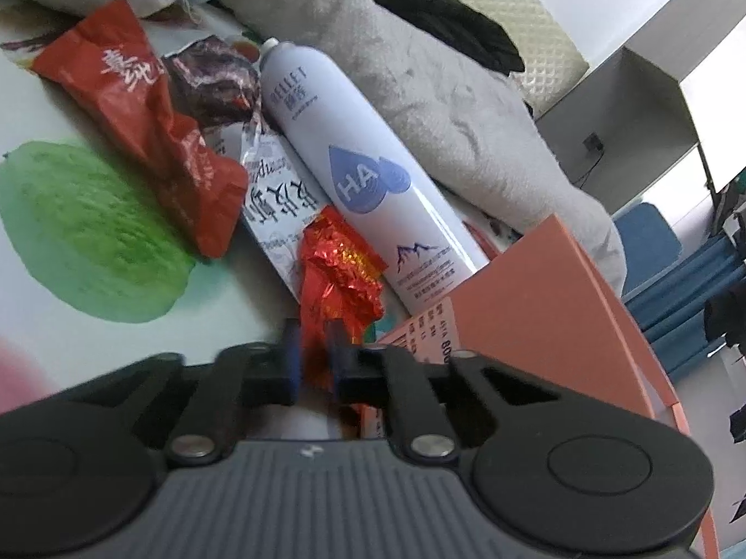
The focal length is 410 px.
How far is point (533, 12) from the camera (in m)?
1.41
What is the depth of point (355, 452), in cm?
5.5
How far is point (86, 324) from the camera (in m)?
0.12
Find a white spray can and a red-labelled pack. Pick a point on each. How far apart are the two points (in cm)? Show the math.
White spray can: pixel (351, 151), depth ~ 23.8 cm
Red-labelled pack: pixel (103, 62), depth ~ 16.5 cm
Difference across the image ~ 12.7 cm
Depth difference = 23.8 - 16.5 = 7.3 cm
Total distance = sqrt(difference across the image**2 + depth difference**2) = sqrt(12.7**2 + 7.3**2) = 14.6 cm
